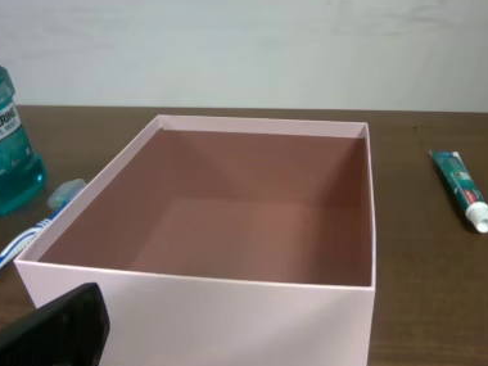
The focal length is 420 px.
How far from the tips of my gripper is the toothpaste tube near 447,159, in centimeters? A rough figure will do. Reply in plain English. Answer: Around 41 centimeters to the toothpaste tube near 447,159.
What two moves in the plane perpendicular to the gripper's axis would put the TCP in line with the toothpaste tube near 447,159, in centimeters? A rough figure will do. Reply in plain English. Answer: Go 16 centimeters right and 13 centimeters down.
